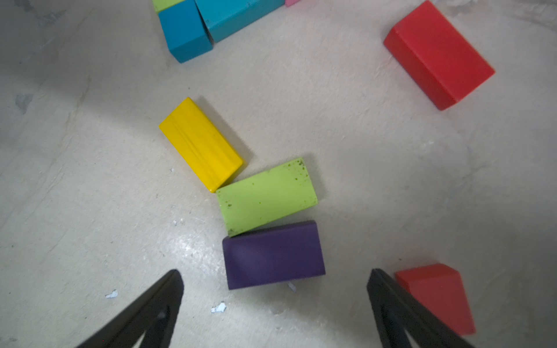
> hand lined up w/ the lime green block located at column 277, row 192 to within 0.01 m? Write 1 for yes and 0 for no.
0
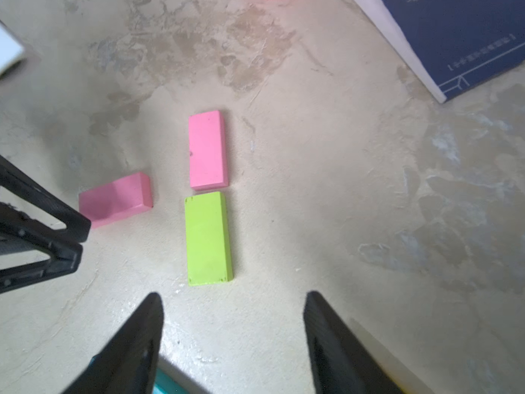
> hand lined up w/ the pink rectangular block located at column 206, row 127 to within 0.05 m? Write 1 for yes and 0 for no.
1
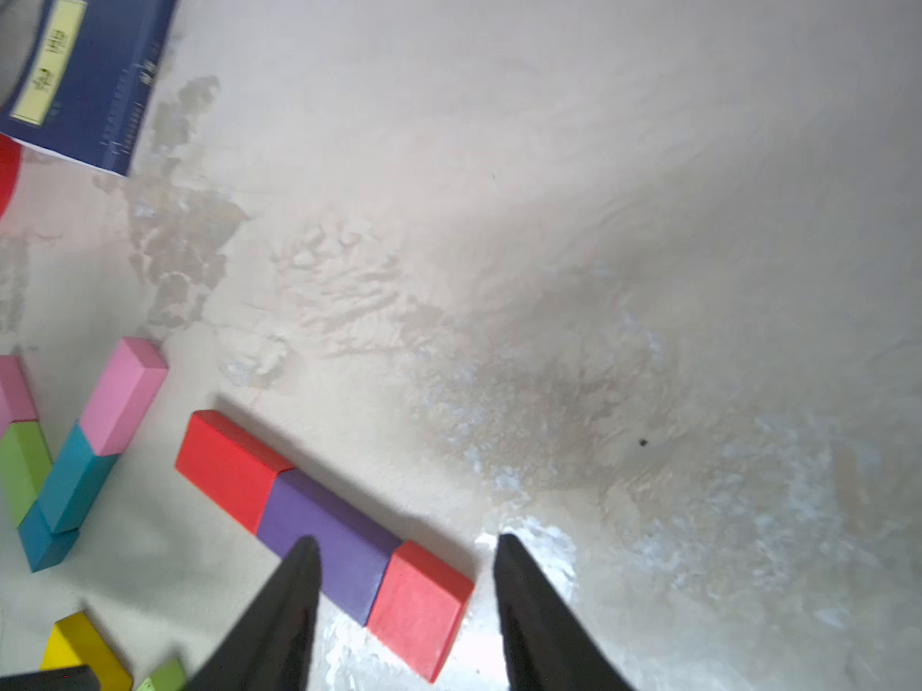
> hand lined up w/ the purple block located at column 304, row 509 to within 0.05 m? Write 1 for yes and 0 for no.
0
